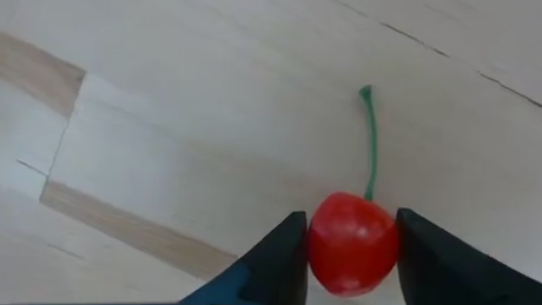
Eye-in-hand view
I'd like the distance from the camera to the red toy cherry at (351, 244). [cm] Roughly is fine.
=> 9 cm
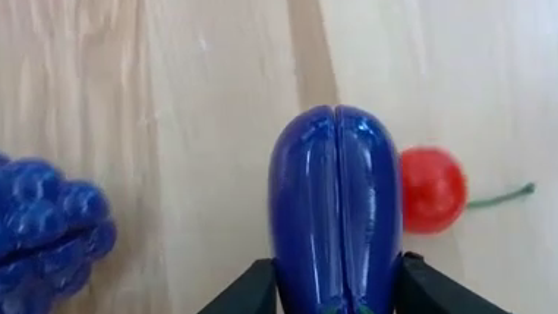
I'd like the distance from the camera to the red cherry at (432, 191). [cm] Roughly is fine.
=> 12 cm
